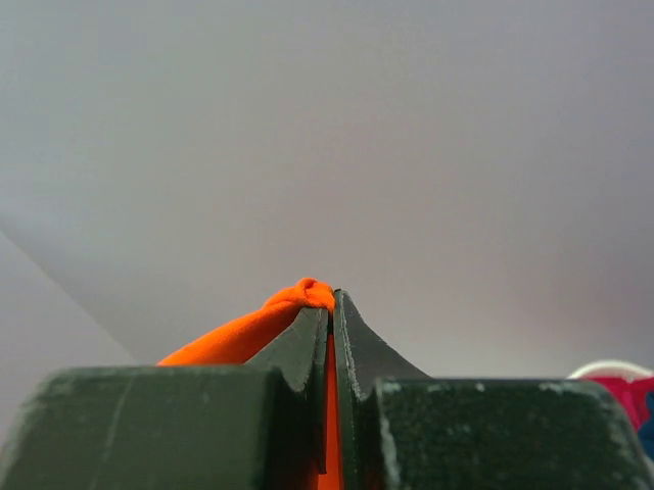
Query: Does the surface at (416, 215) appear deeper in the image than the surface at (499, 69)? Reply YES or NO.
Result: YES.
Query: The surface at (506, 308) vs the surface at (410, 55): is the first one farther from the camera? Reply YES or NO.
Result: YES.
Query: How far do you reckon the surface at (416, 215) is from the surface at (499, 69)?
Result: Around 23.2 cm.
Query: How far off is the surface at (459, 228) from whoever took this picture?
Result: Around 63.4 cm.
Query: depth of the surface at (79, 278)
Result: Around 86.9 cm.
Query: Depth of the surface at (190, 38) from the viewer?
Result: Around 55.1 cm.
